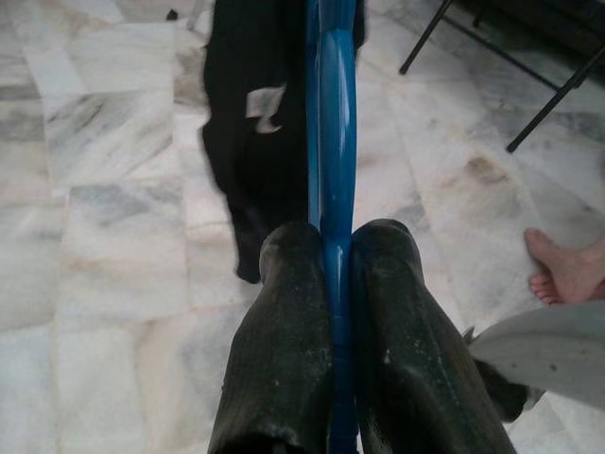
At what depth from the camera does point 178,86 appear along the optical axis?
41.09 inches

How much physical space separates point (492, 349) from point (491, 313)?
50.4cm

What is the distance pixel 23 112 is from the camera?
37.57 inches

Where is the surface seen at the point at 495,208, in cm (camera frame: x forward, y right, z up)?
(96.6, 48.5, 5.7)

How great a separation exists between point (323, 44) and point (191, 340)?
2.420 ft

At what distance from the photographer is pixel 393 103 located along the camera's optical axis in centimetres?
110.7

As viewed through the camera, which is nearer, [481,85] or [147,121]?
[147,121]

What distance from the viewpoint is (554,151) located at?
3.538ft

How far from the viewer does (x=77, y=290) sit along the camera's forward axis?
0.759 meters

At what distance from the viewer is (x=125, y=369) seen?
27.61 inches

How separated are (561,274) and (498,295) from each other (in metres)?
0.144

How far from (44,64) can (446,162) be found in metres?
1.139

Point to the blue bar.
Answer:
(331, 142)

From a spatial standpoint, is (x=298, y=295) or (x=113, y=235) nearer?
(x=298, y=295)

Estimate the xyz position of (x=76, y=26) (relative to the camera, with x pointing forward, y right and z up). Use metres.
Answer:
(1.123, -0.691, 0.616)

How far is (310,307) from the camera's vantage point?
0.065 meters

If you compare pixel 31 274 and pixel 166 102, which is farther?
pixel 166 102

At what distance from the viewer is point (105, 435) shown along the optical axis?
65.0 centimetres
